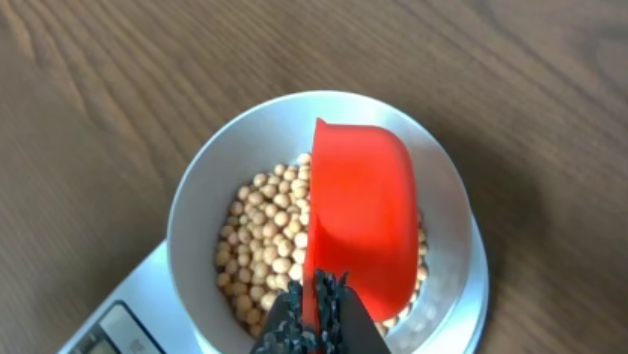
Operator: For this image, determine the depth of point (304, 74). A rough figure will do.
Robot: About 32 cm
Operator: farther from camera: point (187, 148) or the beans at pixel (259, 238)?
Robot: Point (187, 148)
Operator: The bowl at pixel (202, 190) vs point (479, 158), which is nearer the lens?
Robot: The bowl at pixel (202, 190)
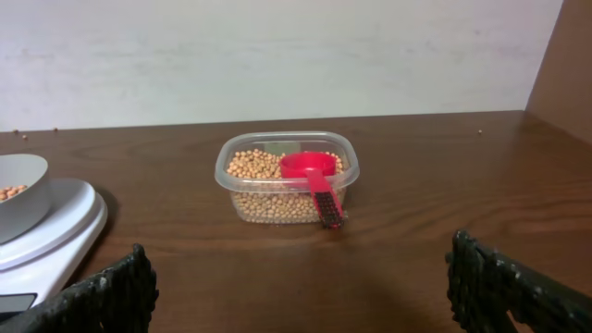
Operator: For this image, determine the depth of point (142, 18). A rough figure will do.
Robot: About 51 cm
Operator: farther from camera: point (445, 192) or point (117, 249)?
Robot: Point (445, 192)
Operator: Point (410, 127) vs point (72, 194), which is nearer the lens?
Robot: Point (72, 194)
